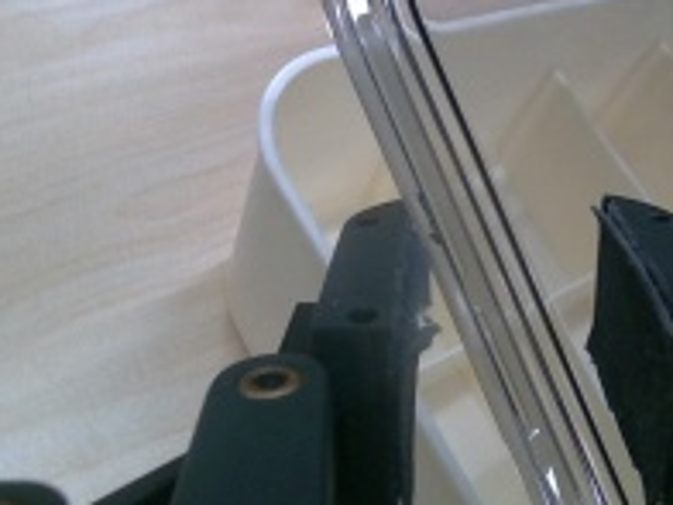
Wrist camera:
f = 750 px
I'm checking: the surface at column 125, row 118 further than 10 centimetres from the camera? Reply YES or NO.
YES.
Depth check: which is nearer the camera, the surface at column 187, row 352 or the surface at column 358, row 53?
The surface at column 358, row 53.
What's the camera depth reading for the surface at column 530, row 431?
9.1 centimetres.
Is the surface at column 437, row 163 set back farther from the camera than the surface at column 176, row 12? Reply YES or NO.
NO.
Estimate the camera's range to the surface at column 252, row 310.
19.2 centimetres.
